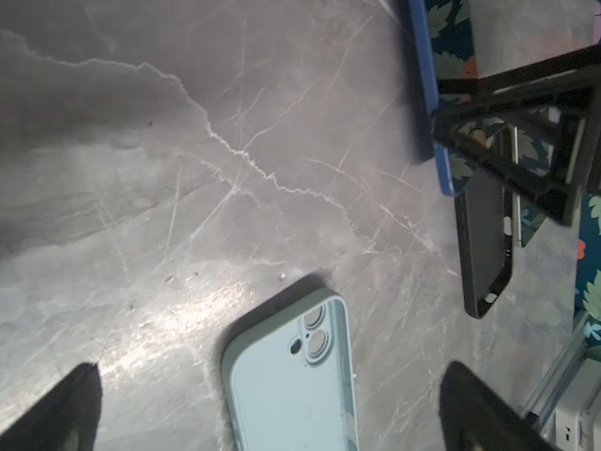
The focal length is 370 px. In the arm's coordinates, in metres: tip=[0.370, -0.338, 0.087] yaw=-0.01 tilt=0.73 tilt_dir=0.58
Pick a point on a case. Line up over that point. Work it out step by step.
Case: at (289, 381)
Spot straight below the gripper: (162, 291)
Error right in the image ≈ 0.070 m
Error up in the image ≈ -0.064 m
Image right, in the arm's axes = (cos(yaw), sin(yaw)) = (cos(-0.01), sin(-0.01)) = (1.000, -0.010)
Image up, in the arm's axes = (-sin(yaw), cos(yaw)) = (0.010, 1.000)
Move = error right × image right + error up × image up = 0.070 × (1.000, -0.010) + (-0.064) × (0.010, 1.000) = (0.069, -0.065) m
Goal = tip + move = (0.370, -0.338) + (0.069, -0.065) = (0.439, -0.403) m
Distance to move = √(0.069² + (-0.065)²) = 0.095 m
Lined up to begin with (within 0.02 m)? 0.095 ≥ 0.02, so no
